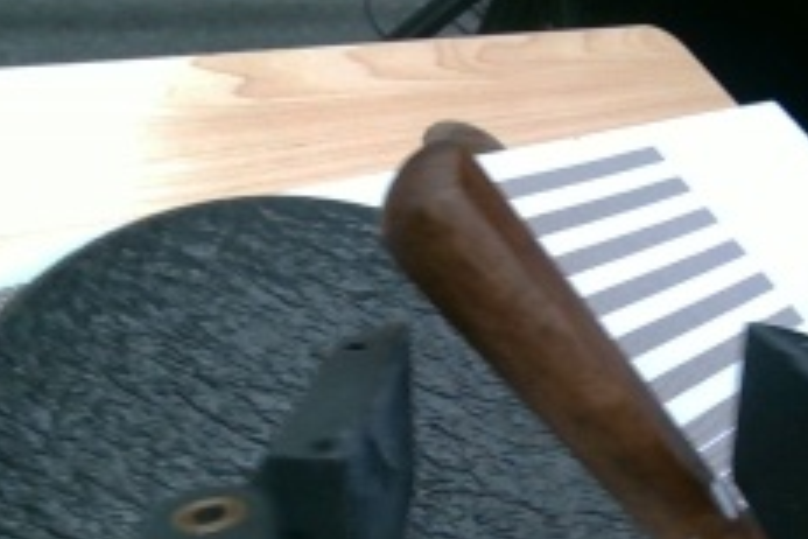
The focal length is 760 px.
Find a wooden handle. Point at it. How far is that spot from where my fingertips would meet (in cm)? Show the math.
Where the fingertips would meet: pixel (567, 388), depth ≈ 11.2 cm
Wooden handle: pixel (466, 250), depth ≈ 8.5 cm
Forward = object depth - fingertip depth = 8.5 - 11.2 = -2.7 cm
Right of the fingertips ≈ -1.4 cm
Down from the fingertips ≈ -1.6 cm
Straight-line distance = √(forward² + right² + down²) = √((-2.7)² + (-1.4)² + (-1.6)²) = 3.4 cm
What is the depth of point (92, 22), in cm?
125.6
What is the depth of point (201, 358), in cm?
22.3
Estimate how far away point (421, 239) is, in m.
0.085
